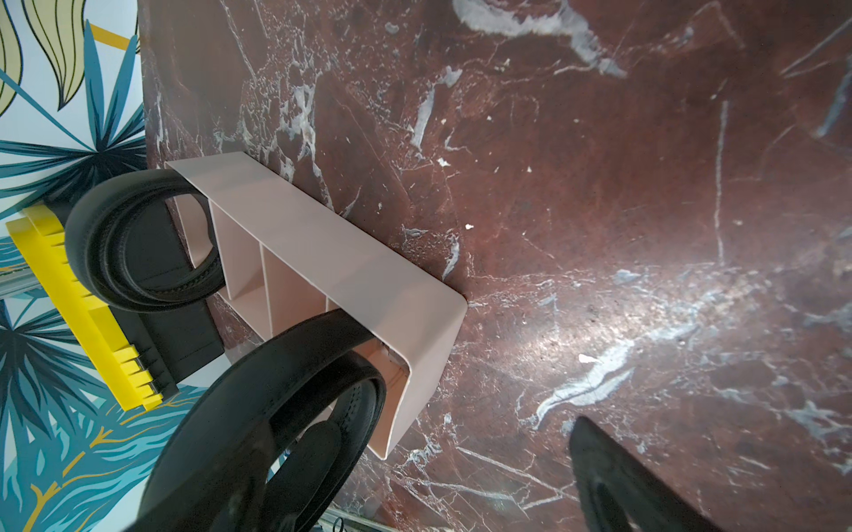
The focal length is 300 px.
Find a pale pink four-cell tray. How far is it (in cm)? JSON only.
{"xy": [303, 264], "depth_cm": 20.2}
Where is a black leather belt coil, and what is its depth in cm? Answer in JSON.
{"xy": [102, 218], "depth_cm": 21.6}
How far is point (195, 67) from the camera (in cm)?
31.4
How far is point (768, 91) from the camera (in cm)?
10.2
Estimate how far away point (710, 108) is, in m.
0.112
